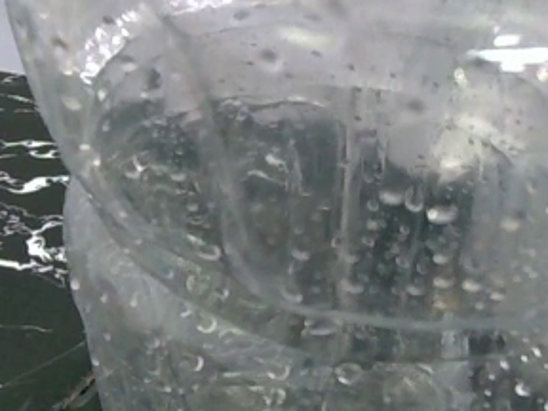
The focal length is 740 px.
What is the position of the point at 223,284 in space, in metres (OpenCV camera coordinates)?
(-0.006, 0.009, 0.088)

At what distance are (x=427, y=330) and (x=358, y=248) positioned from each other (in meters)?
0.013

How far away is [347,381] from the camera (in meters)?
0.086

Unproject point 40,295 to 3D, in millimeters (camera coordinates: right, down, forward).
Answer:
(-177, 70, 584)

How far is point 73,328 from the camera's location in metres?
0.561

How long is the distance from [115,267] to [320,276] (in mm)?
26

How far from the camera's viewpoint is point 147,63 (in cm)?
9.0

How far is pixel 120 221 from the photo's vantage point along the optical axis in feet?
0.298

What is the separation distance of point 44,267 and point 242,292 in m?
0.551

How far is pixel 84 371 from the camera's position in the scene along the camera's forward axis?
4.01 inches

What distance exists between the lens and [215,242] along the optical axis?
0.287 feet

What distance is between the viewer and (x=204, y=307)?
0.292 ft

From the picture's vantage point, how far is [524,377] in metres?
0.088

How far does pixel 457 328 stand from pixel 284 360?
0.83 inches

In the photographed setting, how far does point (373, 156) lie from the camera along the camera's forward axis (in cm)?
8.3

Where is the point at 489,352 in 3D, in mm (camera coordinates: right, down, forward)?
(26, 18, 88)
